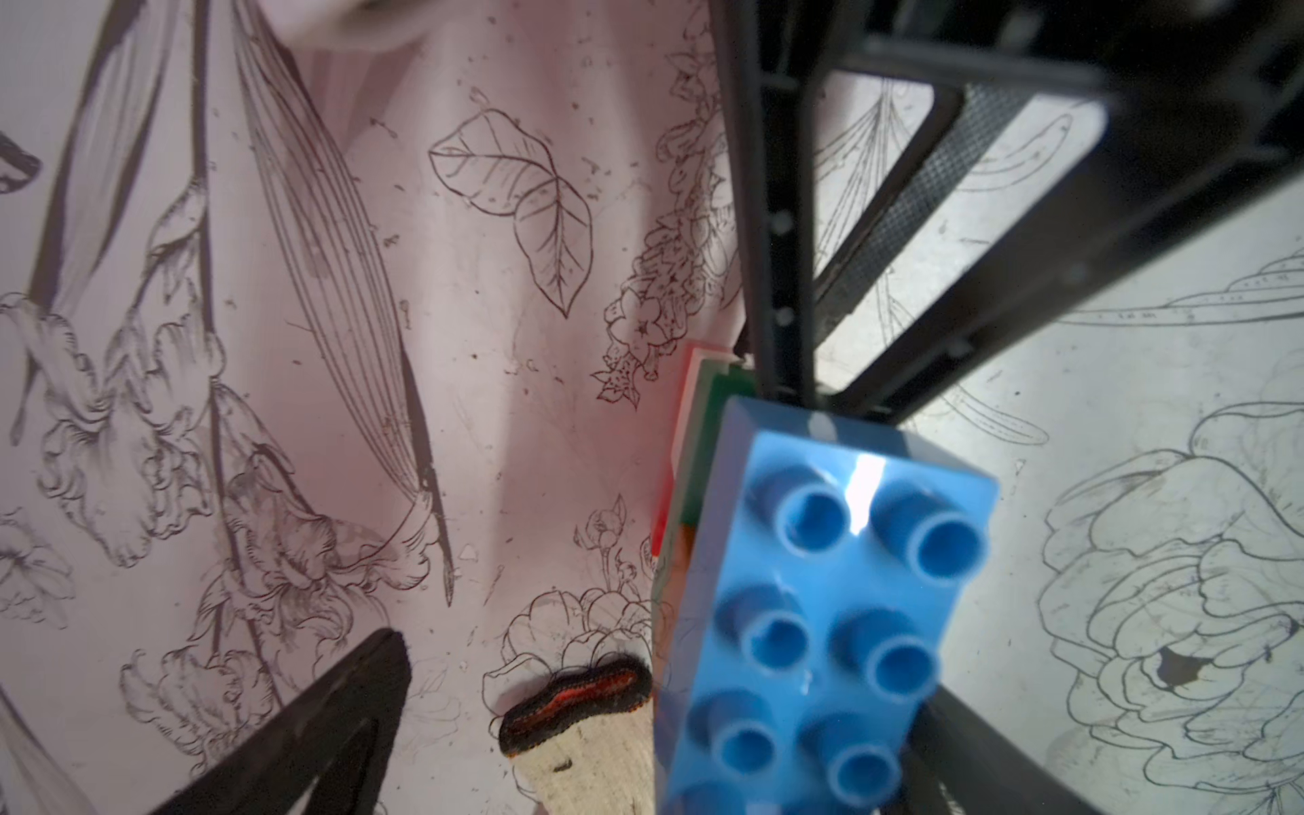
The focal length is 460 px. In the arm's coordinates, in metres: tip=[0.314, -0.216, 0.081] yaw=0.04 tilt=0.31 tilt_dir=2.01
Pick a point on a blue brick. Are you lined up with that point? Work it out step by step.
Blue brick: pixel (849, 558)
Spot straight below the gripper: (657, 506)
Offset right in the picture ≈ 0.032 m
Offset up in the picture ≈ 0.036 m (measured parallel to the ground, though from here the point appears below the landing spot)
Picture right, in the arm's axes = (cos(yaw), sin(yaw)) = (cos(0.04), sin(0.04)) = (0.999, 0.040)
Picture up, in the arm's axes = (-sin(yaw), cos(yaw)) = (-0.040, 0.999)
Move = offset right × picture right + offset up × picture up = 0.032 × (0.999, 0.040) + 0.036 × (-0.040, 0.999) = (0.031, 0.037) m
Goal = tip + move = (0.314, -0.216) + (0.031, 0.037) = (0.345, -0.179) m
Distance to move = √(0.031² + 0.037²) = 0.048 m
Lined up (within 0.02 m)? 0.048 ≥ 0.02, so no
